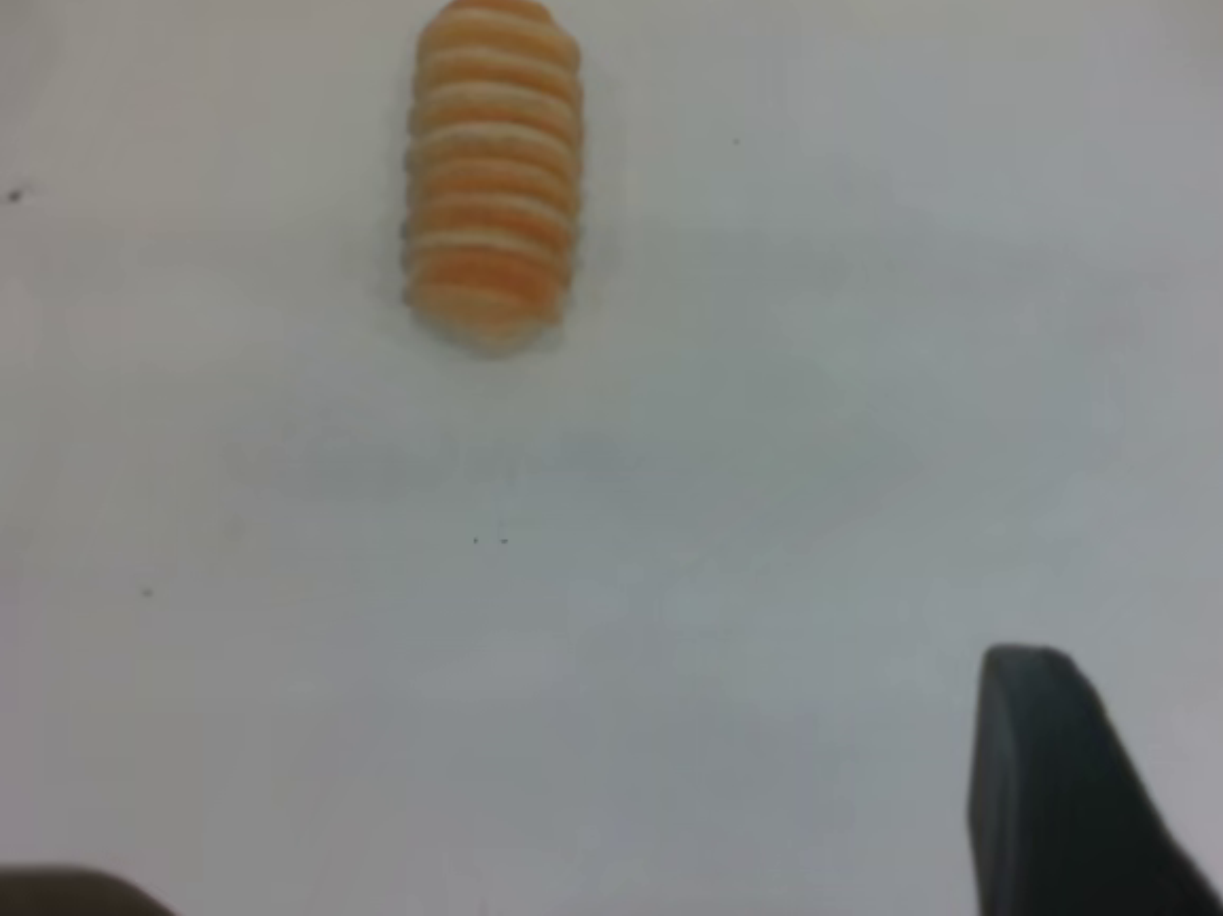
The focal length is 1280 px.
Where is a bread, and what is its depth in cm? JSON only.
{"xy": [496, 117], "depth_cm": 46.9}
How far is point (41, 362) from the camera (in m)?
0.462
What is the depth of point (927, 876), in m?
0.399
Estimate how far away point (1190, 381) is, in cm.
48.1
